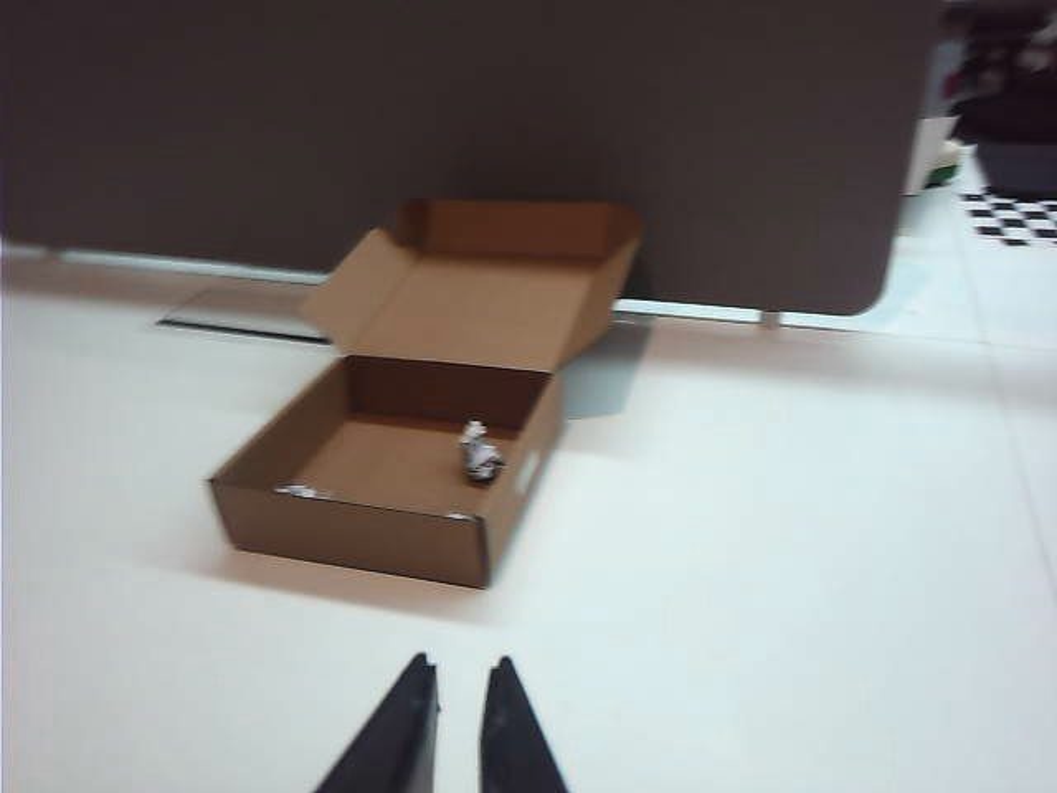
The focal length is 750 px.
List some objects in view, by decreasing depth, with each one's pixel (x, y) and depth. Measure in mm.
- black and white checkerboard: [1011, 222], 968 mm
- open brown cardboard box: [463, 309], 706 mm
- black desk divider panel: [762, 149], 687 mm

